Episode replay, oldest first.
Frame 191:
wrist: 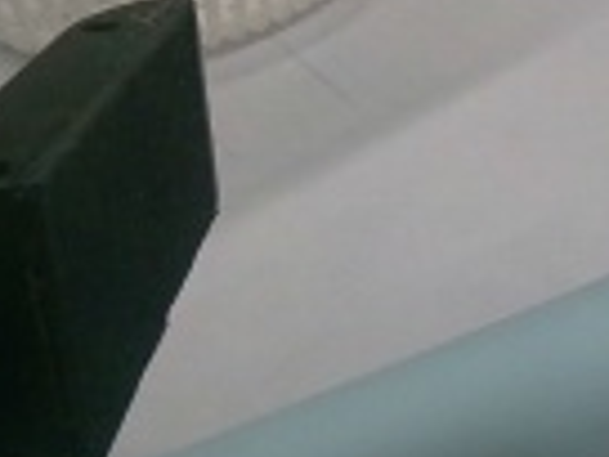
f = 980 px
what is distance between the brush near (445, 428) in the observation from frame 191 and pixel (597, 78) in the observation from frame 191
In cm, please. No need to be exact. 12
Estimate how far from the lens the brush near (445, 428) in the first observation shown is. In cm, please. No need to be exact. 15
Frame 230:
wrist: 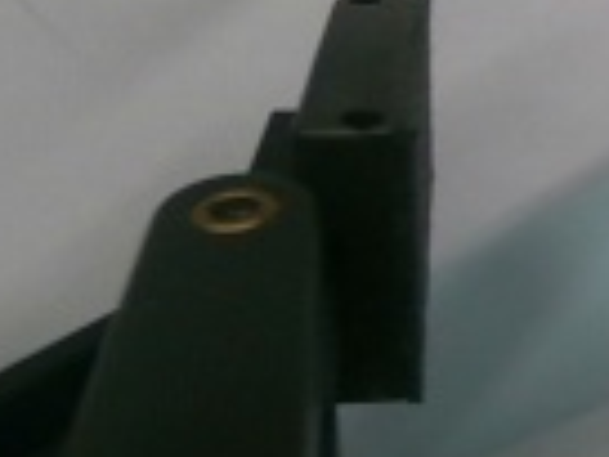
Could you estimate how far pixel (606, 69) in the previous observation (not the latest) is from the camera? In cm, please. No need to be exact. 24
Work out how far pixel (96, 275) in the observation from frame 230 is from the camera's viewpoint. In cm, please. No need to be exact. 16
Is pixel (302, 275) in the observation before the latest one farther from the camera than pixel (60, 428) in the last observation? Yes
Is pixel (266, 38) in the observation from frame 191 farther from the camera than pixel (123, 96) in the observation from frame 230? Yes
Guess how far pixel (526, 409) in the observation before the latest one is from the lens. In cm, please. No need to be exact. 15
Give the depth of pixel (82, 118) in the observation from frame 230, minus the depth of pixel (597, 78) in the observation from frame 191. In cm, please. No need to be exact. -7
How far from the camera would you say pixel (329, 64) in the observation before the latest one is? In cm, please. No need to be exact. 24
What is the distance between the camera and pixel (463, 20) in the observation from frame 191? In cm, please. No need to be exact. 25
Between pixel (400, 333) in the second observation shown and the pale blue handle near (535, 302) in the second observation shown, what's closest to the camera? pixel (400, 333) in the second observation shown
